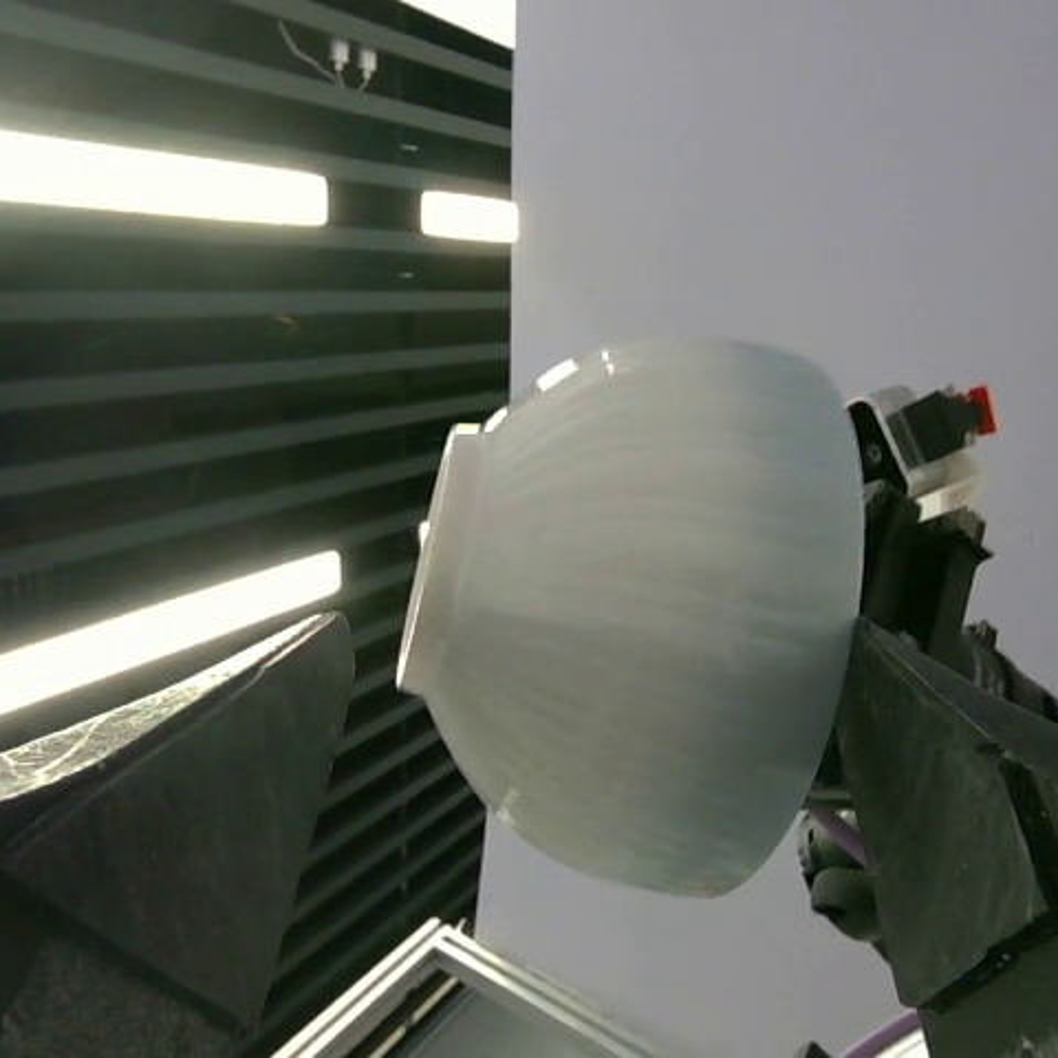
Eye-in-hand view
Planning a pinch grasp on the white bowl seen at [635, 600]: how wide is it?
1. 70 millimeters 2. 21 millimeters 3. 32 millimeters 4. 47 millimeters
1
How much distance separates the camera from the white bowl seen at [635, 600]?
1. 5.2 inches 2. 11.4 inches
1
